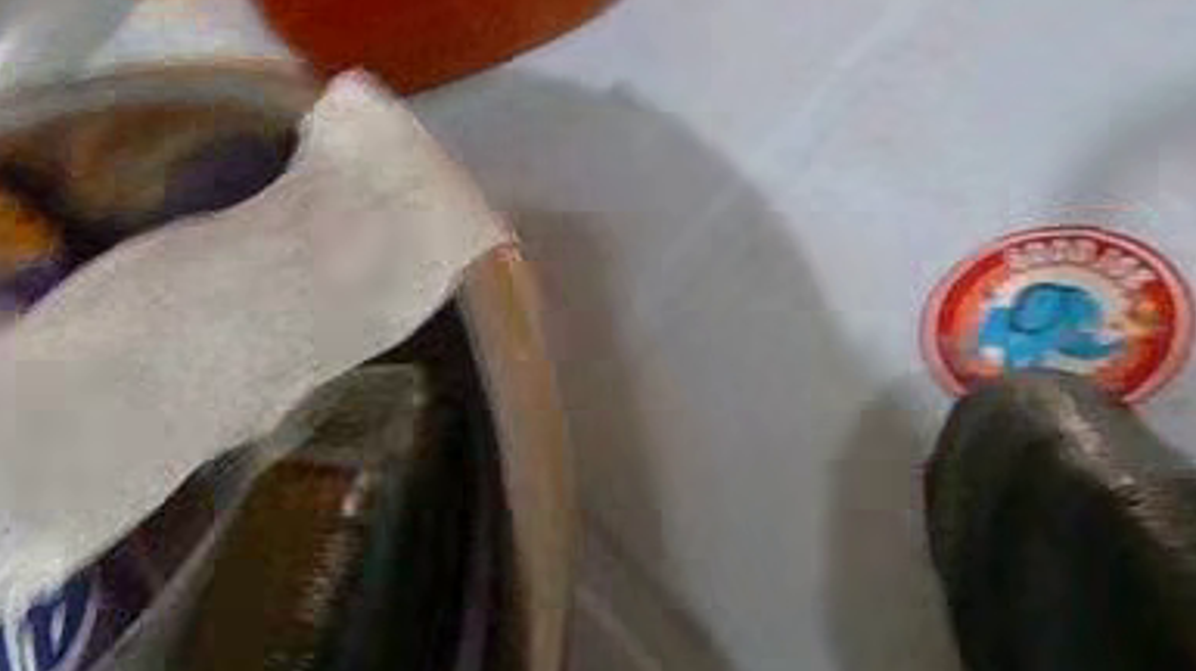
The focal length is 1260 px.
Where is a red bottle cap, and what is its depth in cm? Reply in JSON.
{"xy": [1054, 305], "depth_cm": 11.9}
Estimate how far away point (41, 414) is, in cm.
12.0
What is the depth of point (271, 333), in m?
0.114
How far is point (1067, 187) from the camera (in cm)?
12.7
